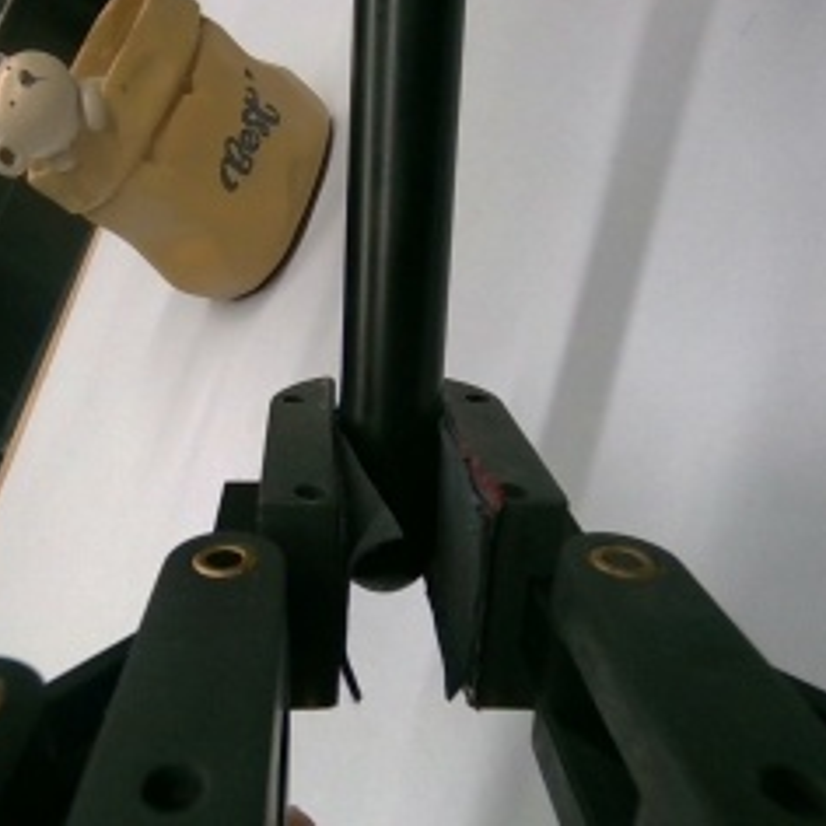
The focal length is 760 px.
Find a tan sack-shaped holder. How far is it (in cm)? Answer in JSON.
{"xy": [197, 169], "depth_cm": 23.0}
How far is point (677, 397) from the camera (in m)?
0.13
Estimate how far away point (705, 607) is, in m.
0.06
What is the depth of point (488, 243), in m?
0.18
